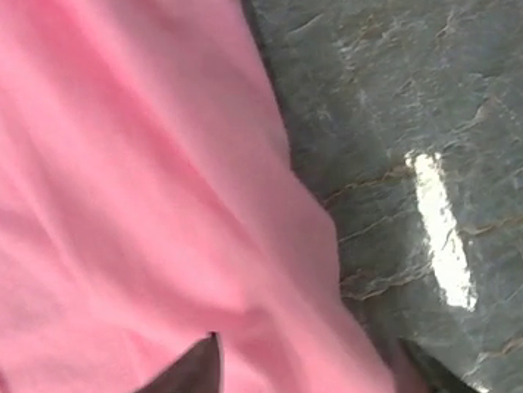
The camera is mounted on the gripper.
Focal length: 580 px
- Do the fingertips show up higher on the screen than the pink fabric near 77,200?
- No.
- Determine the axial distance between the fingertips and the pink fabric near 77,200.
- 4.1 cm.
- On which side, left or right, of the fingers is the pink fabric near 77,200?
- Left.
